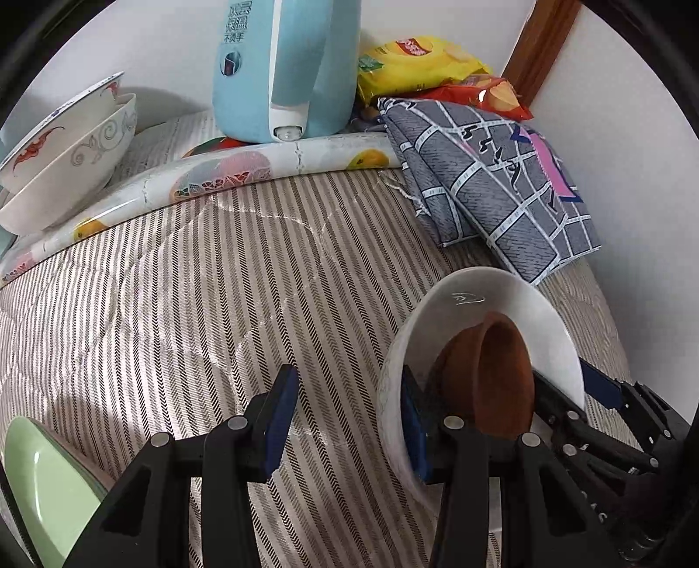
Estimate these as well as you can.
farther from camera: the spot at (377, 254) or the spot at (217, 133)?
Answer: The spot at (217, 133)
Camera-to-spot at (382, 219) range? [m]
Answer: 0.198 m
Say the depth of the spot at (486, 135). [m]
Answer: 0.188 m
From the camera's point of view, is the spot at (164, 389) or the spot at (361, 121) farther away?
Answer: The spot at (361, 121)
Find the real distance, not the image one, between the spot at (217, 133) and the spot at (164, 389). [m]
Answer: 0.252 m
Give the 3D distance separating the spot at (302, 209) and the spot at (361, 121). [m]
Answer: 0.145 m
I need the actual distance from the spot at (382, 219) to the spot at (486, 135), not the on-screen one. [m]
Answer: 0.138 m
